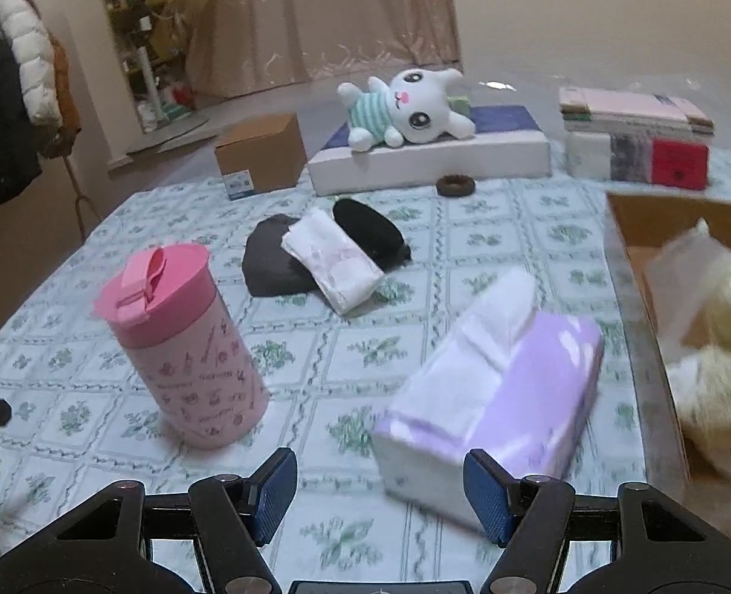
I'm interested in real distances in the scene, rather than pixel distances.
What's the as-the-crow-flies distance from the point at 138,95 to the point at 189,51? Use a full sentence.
In the real scene, the point at 138,95 and the point at 189,51 are separated by 475 millimetres, point to point.

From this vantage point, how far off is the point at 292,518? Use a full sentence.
The z-distance from the camera to the point at 292,518 is 261 millimetres.

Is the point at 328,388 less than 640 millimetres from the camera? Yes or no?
yes

